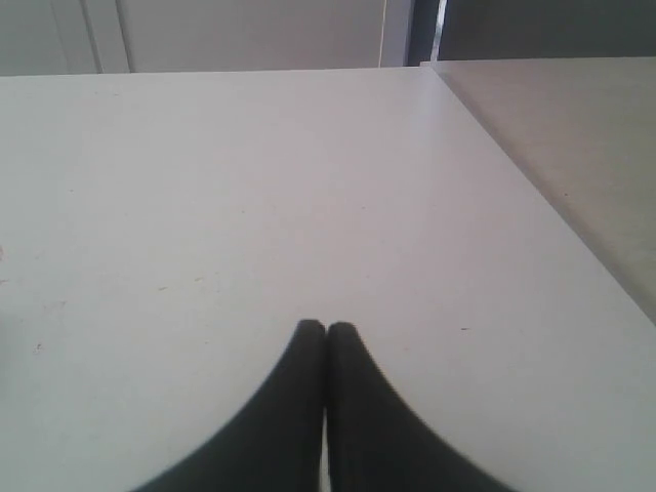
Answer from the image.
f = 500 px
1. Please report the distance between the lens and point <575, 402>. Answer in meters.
Roughly 0.297m.
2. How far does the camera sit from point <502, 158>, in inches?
Roughly 21.1in.
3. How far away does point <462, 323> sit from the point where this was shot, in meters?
Roughly 0.346m.
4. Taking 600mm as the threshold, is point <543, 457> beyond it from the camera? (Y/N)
N.
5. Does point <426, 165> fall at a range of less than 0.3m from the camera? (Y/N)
N.
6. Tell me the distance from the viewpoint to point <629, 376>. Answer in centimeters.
Roughly 31.4cm.
